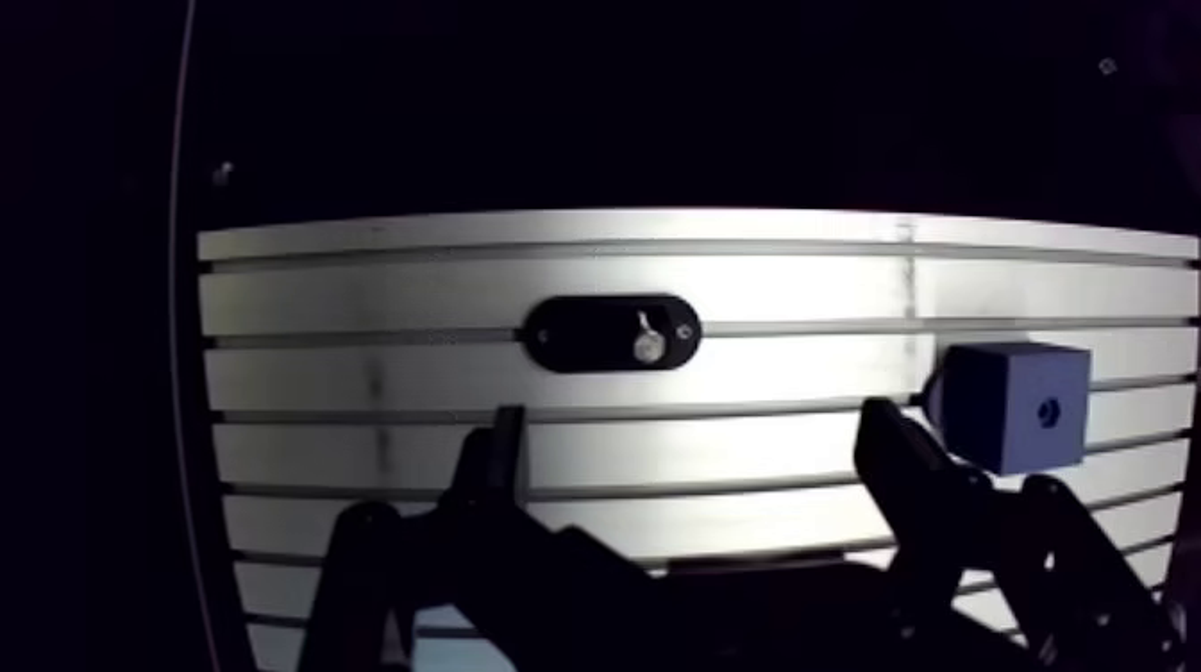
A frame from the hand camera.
From where the picture was taken, the black oval holder is about 40.2 cm away.
From where the picture was taken, the blue block is about 35.0 cm away.
The object referred to as the black oval holder is roughly 10.9 cm long.
The breadth of the black oval holder is about 4.4 cm.
